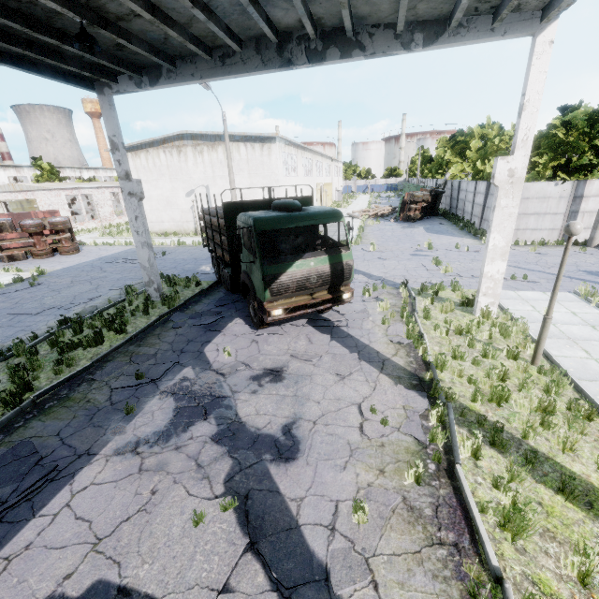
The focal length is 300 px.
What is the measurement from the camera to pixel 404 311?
10016 millimetres

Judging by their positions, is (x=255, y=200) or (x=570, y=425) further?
(x=255, y=200)

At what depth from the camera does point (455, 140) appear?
38656mm

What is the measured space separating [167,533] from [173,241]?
23.7m

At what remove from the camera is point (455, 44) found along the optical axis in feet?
25.4

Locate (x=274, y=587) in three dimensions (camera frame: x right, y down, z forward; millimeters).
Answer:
(-299, 3467, 3607)

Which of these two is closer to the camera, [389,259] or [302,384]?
[302,384]

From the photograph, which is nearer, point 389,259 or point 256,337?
point 256,337

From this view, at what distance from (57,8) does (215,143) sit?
2168 centimetres

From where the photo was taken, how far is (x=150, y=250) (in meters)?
12.3

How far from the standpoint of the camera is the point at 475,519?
4.07 meters

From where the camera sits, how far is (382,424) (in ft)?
19.1

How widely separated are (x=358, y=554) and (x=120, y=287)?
15.2 metres

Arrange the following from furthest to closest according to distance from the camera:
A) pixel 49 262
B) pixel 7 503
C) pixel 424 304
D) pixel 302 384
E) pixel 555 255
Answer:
pixel 49 262 → pixel 555 255 → pixel 424 304 → pixel 302 384 → pixel 7 503

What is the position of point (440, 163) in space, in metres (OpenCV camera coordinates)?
(22.30, -21.56, 47.41)

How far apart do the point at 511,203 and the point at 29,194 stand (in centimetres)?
4594

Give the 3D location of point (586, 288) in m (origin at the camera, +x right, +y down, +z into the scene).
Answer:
(10.81, -0.41, 11.29)

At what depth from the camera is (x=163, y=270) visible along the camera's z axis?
17719mm

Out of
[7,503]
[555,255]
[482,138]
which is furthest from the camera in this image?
[482,138]

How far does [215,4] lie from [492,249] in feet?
32.2

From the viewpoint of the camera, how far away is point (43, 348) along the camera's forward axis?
945 cm

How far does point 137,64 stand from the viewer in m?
9.43

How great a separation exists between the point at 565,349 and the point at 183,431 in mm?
9714
